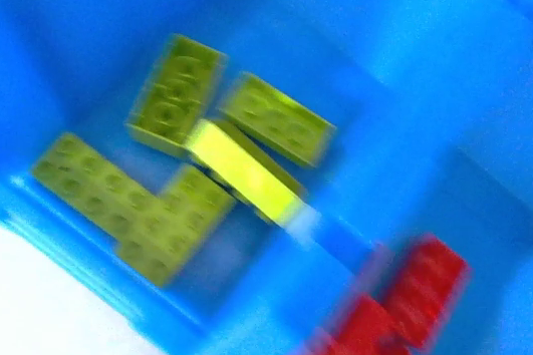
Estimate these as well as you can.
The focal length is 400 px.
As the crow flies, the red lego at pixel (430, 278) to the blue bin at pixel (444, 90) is 122 mm.
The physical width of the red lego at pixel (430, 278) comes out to 33 mm.
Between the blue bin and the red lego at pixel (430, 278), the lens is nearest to the blue bin.
